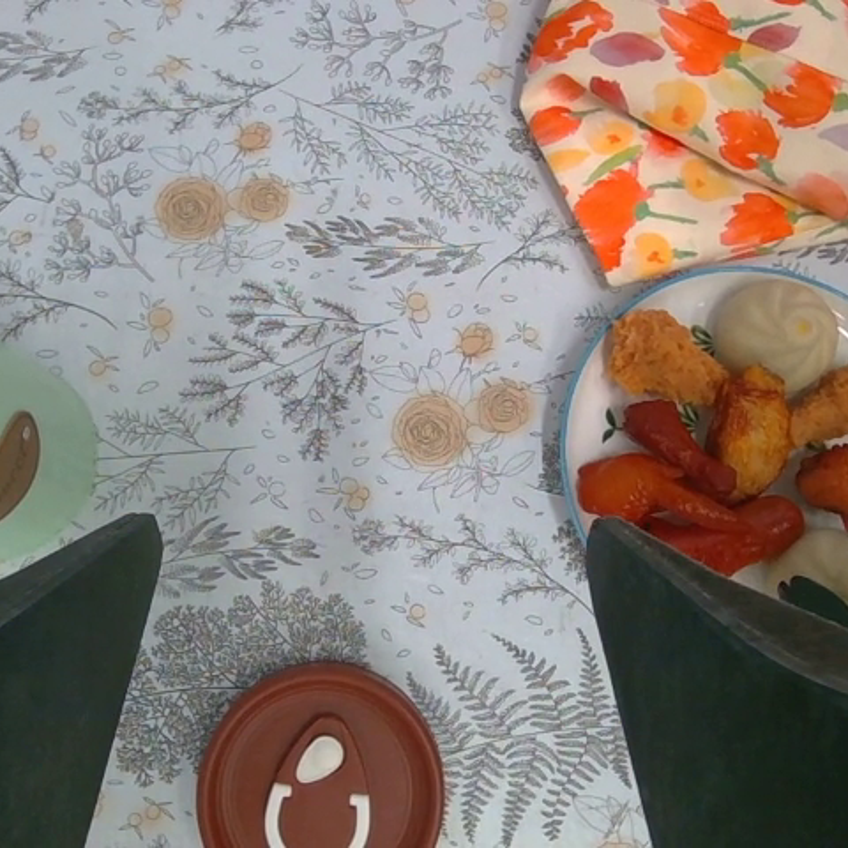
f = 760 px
Which horizontal direction in the frame leads the dark red lid to the flowered cloth at pixel (753,124)?
Right.
Looking at the picture, is the dark red lid down or up from the flowered cloth at pixel (753,124)? Just say which.
Down.
would the gripper's fingertips end up beyond the flowered cloth at pixel (753,124) after going 50 cm forward?
Yes.
